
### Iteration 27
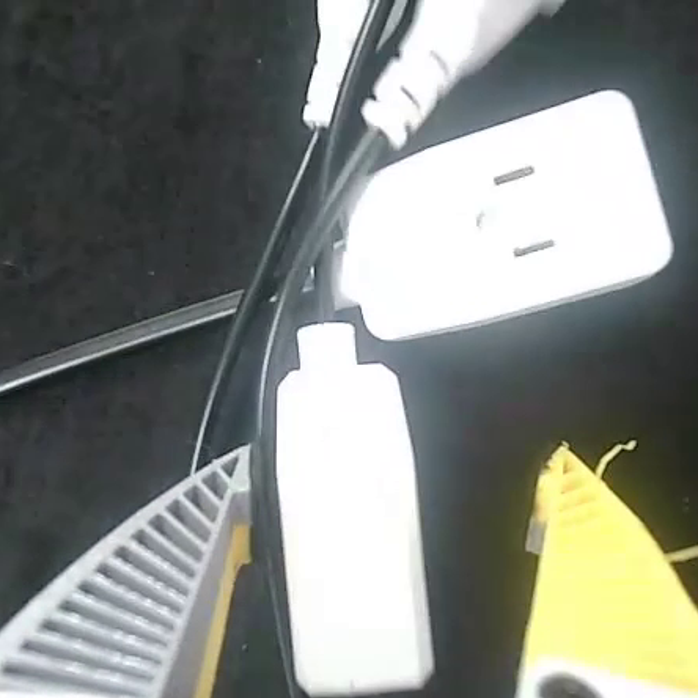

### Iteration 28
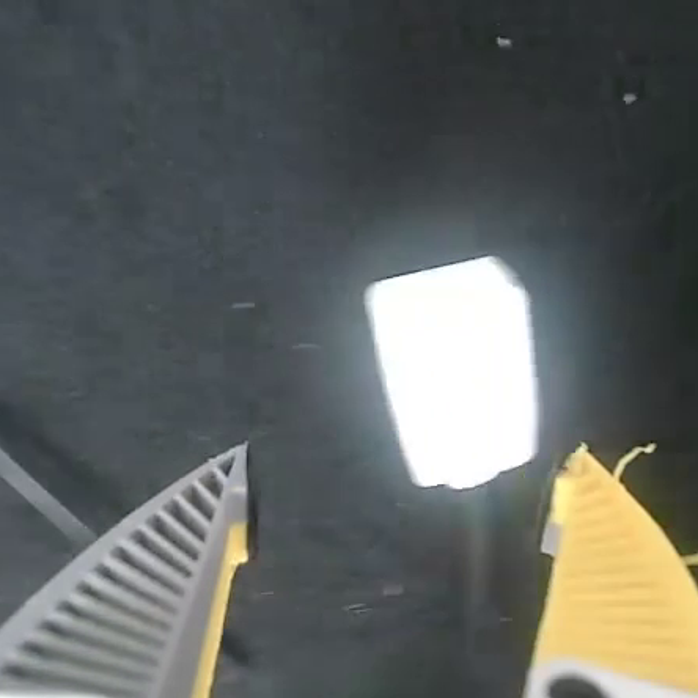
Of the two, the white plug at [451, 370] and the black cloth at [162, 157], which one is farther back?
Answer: That's the white plug.
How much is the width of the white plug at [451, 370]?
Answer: Somewhere near 37 mm.
